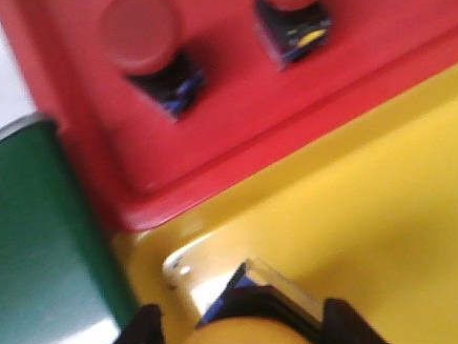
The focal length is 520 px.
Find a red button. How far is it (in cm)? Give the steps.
Location: (140, 23)
Endpoints: (102, 38), (180, 25)
Apparent span = sqrt((180 - 102)^2 + (38 - 25)^2) = 79 px
Physical span ≈ 3.6 cm
Depth = focal length * physical span / apparent span = 520 * 3.6 / 79 = 23.7 cm
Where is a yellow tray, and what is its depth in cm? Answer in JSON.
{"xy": [431, 213], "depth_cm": 29.1}
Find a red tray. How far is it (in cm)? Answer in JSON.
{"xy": [410, 18], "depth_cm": 30.7}
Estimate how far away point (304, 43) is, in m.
0.276
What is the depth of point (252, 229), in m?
0.296
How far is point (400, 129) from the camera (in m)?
0.298
